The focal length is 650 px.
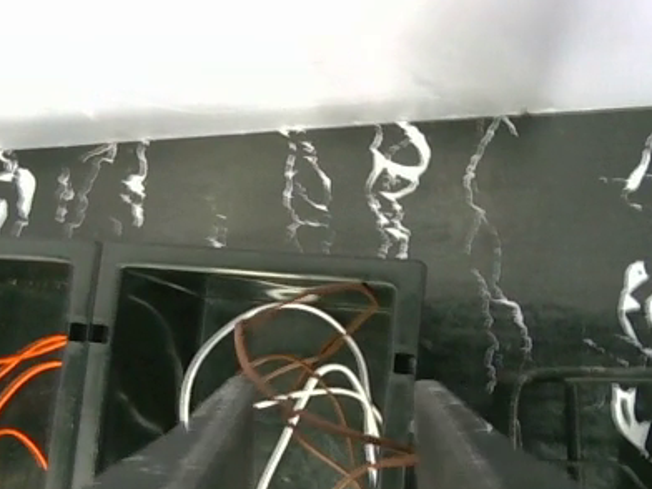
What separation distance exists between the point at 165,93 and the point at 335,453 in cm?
17.3

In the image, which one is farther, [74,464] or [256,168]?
[256,168]

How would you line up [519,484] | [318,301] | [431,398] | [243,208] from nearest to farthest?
1. [519,484]
2. [431,398]
3. [318,301]
4. [243,208]

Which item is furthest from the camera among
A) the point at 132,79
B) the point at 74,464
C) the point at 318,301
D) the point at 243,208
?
the point at 243,208

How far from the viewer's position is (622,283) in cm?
27.7

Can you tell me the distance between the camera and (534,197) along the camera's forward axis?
0.293 meters

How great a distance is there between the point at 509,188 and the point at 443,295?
0.057m

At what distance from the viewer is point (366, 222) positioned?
0.307 meters

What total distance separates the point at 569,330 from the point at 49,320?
25.0 centimetres

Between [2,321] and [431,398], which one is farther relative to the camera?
[2,321]

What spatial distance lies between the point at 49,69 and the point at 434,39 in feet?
0.495

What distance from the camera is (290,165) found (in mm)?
321

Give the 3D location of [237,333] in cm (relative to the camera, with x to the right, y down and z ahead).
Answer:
(-4.2, 4.2, 30.4)

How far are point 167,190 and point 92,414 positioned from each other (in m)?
0.134

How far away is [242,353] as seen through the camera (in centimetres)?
29.8

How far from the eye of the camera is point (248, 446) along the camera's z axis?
0.323 ft

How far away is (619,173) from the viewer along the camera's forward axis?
0.287 m

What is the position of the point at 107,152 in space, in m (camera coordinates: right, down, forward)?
(-0.113, -0.047, 0.344)

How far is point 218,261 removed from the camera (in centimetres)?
23.4

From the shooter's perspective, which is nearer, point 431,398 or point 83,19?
point 431,398

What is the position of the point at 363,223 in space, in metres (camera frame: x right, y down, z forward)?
(0.018, -0.009, 0.307)

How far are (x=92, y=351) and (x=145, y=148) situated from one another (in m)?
0.136

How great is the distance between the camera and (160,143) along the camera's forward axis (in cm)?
33.9
